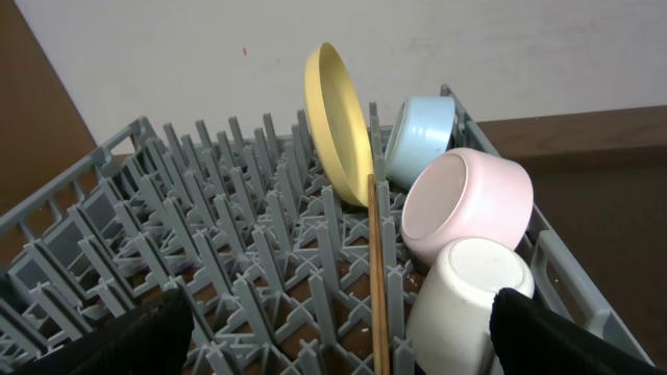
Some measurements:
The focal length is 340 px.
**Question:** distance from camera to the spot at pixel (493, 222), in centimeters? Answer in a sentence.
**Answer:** Relative to the camera, the spot at pixel (493, 222) sits at a depth of 24.1 centimeters.

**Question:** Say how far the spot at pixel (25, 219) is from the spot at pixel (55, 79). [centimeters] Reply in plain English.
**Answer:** Straight-line distance, the spot at pixel (25, 219) to the spot at pixel (55, 79): 38.4 centimeters.

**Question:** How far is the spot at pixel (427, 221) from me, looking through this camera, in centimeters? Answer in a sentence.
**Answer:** Looking through the camera, the spot at pixel (427, 221) is about 27.3 centimeters away.

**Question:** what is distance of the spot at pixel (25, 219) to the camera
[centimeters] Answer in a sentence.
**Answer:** The spot at pixel (25, 219) sits 34.3 centimeters from the camera.

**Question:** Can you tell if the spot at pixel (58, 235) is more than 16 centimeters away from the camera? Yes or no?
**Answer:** Yes.

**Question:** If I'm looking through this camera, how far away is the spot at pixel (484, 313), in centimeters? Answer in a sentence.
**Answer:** The distance from the camera to the spot at pixel (484, 313) is 18.3 centimeters.

